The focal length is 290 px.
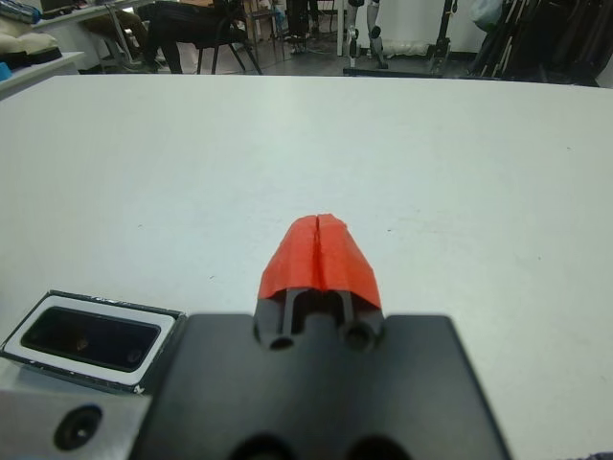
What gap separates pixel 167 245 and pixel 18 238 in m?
0.156

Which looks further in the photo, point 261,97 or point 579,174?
point 261,97

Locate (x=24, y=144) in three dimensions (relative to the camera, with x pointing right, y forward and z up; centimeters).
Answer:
(-43.7, 41.6, 15.6)

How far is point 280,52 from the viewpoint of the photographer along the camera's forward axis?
3438 mm

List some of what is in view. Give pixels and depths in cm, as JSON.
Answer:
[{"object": "seated person", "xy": [192, 29], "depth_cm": 234.3}]

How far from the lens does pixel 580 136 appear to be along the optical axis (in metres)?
0.340

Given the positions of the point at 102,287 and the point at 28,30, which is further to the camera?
the point at 28,30

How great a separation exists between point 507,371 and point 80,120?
649mm

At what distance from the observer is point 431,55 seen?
2751 mm

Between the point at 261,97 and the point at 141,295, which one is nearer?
the point at 141,295

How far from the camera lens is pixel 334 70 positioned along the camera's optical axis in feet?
9.258

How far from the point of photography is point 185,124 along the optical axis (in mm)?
426

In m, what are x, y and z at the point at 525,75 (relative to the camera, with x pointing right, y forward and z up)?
(1.500, 2.011, 1.235)

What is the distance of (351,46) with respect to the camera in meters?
2.700

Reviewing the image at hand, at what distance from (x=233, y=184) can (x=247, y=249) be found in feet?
0.338

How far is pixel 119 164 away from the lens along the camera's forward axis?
351mm

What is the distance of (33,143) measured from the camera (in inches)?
16.42

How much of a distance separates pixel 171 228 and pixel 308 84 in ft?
1.288
